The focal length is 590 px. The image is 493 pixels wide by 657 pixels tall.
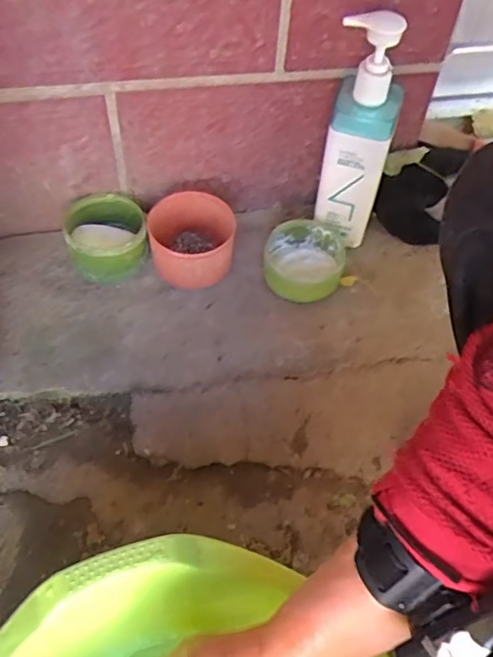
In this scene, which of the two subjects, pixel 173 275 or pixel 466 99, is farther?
pixel 466 99

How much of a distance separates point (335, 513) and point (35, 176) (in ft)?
1.779

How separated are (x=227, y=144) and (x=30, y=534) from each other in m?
0.511

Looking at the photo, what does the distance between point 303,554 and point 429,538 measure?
1.023 feet

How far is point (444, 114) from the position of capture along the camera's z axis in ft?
3.080

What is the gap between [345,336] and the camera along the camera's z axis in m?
0.729

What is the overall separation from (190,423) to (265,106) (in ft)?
1.276

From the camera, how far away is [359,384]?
69.6 cm

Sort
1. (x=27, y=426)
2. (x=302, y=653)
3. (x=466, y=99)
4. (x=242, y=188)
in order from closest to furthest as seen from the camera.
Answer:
(x=302, y=653) < (x=27, y=426) < (x=242, y=188) < (x=466, y=99)

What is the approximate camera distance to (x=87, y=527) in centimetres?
60.5

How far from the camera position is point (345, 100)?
0.650 meters

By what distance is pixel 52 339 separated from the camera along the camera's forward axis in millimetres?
713

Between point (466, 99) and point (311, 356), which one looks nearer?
point (311, 356)

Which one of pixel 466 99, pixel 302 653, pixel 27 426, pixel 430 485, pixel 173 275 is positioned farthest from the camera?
pixel 466 99

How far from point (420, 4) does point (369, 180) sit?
18.9 centimetres

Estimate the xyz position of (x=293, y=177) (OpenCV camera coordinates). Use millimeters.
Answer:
(64, -205, 812)

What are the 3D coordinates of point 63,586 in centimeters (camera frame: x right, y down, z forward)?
(-13.7, 19.2, 42.9)

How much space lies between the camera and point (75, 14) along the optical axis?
60.6 cm

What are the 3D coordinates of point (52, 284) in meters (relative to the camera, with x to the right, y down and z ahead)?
(-0.250, -0.057, 0.762)

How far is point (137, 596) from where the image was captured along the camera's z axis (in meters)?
0.452

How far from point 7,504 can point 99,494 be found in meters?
0.096

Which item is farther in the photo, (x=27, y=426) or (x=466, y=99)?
(x=466, y=99)

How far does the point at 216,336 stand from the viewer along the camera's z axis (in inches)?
28.34
